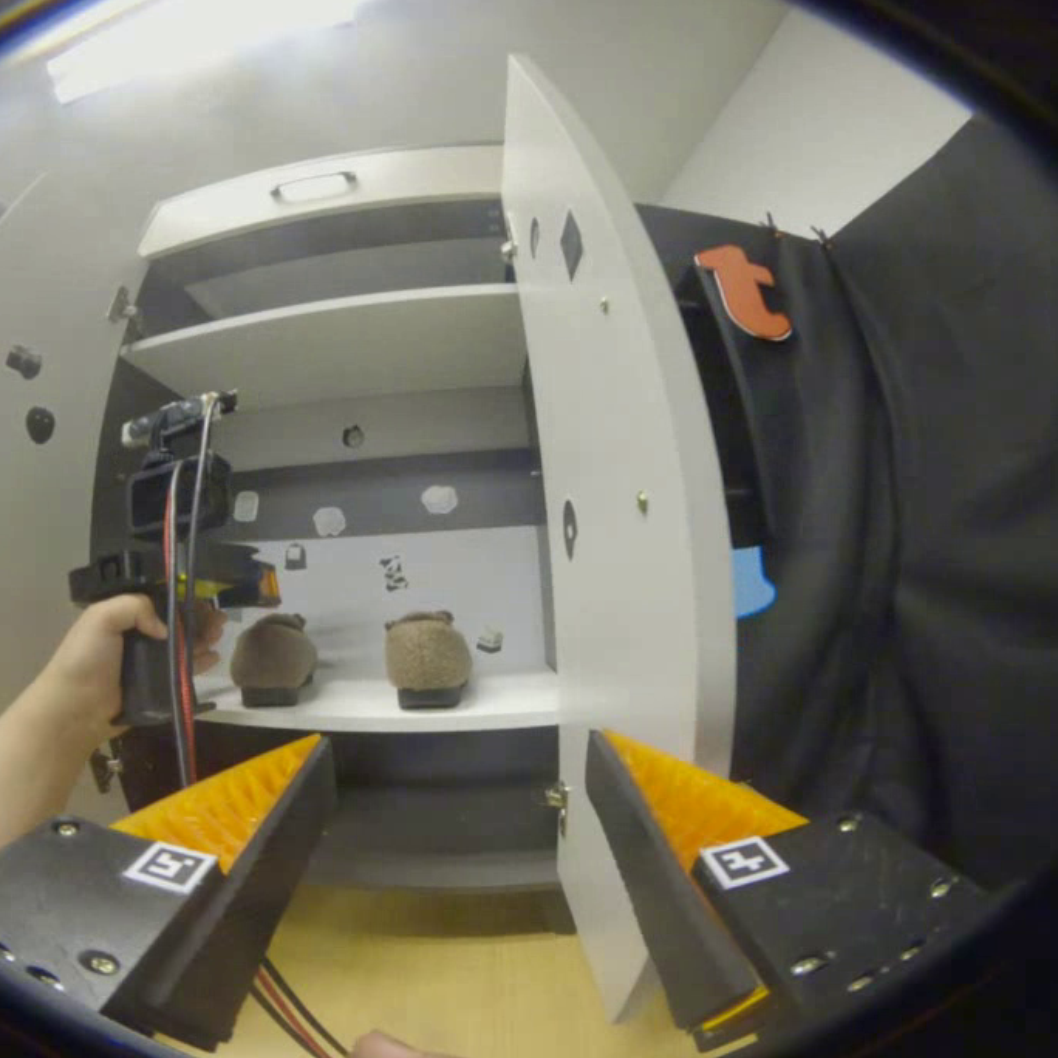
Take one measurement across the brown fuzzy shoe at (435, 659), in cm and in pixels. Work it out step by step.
Physical span ≈ 7.5 cm
Edges: (385, 663), (470, 657)
Apparent span = √((470 − 385)² + (663 − 657)²) = 85 px
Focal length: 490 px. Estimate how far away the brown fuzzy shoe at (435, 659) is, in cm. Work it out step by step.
Depth = focal length × physical span / apparent span = 490 × 7.5 / 85 = 43.2 cm
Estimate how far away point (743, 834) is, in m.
0.076
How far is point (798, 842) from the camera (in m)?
0.061
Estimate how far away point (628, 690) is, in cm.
20.7
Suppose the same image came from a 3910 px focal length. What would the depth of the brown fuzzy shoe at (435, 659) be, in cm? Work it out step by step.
Depth = focal length × physical span / apparent span = 3910 × 7.5 / 85 = 345.0 cm
